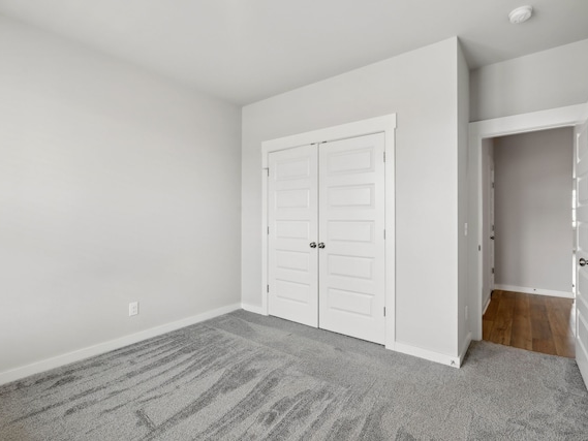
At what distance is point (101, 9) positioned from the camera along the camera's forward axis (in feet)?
7.40

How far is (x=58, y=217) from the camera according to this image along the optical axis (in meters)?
2.56

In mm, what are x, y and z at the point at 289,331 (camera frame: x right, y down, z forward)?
(-42, 1185, 3314)

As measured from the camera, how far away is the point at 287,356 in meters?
2.70

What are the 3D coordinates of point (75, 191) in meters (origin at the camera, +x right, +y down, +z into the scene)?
(-1.84, -0.24, 2.65)

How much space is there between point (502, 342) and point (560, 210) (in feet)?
9.81

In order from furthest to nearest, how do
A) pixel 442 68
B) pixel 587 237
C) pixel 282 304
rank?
pixel 282 304
pixel 442 68
pixel 587 237

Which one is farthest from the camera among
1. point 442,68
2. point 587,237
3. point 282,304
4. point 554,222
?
point 554,222

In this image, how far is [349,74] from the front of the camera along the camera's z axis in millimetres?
3128

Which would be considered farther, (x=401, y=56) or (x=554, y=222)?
(x=554, y=222)

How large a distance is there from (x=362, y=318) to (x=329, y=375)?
82cm

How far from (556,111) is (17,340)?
470 cm

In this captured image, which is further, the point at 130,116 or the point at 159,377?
the point at 130,116

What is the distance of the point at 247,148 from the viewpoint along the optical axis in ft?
13.4

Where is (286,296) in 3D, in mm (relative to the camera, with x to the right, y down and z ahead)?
(-83, 909, 3679)

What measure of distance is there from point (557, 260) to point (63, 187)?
20.9ft

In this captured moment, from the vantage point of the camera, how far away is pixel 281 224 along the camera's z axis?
12.2ft

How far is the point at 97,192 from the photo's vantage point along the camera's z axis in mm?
2782

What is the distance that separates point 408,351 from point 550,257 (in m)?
3.63

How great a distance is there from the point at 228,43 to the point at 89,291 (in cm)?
247

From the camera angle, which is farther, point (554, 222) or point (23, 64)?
point (554, 222)

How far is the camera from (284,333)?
10.7 feet

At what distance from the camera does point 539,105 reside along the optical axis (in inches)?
106
